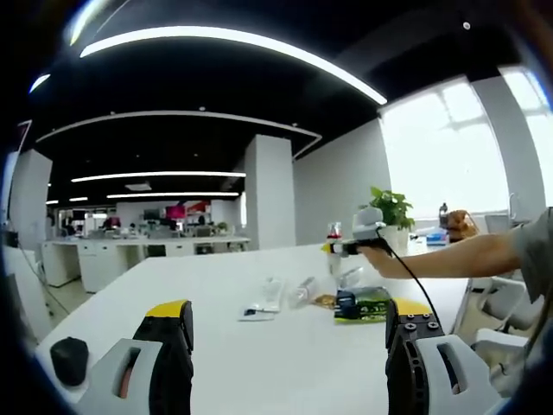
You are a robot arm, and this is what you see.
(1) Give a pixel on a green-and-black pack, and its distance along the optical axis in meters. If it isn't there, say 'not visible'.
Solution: [363, 303], 0.30 metres
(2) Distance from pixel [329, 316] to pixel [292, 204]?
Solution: 3.13 metres.
